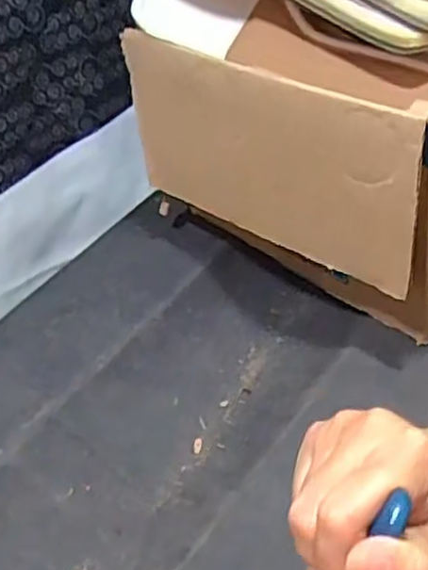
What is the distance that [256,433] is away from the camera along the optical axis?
47.5 centimetres

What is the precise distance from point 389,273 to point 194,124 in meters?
0.163

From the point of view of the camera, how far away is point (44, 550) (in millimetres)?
447

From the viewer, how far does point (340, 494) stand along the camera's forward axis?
24.0 centimetres

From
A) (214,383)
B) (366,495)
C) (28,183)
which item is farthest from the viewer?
(28,183)

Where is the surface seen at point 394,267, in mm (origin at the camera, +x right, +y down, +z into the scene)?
(107, -10, 418)

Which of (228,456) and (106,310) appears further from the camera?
(106,310)

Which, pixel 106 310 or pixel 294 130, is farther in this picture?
pixel 106 310

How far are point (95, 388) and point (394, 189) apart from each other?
0.812 ft

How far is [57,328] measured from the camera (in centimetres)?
54.2

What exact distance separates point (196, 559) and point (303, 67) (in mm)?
300

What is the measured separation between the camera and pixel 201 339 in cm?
54.1

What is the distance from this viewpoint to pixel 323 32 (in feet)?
1.446

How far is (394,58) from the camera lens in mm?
413

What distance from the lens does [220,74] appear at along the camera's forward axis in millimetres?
438

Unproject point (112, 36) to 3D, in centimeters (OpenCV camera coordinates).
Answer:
(-10.0, -25.1, 75.5)

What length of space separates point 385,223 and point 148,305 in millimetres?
212

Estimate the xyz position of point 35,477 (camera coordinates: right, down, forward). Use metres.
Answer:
(-0.112, 0.122, 0.469)

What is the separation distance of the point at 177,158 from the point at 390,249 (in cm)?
17.4

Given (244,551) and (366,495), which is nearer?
(366,495)

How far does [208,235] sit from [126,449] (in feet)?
0.638

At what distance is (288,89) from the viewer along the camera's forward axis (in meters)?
0.404

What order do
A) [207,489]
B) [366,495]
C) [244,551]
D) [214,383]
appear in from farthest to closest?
[214,383]
[207,489]
[244,551]
[366,495]
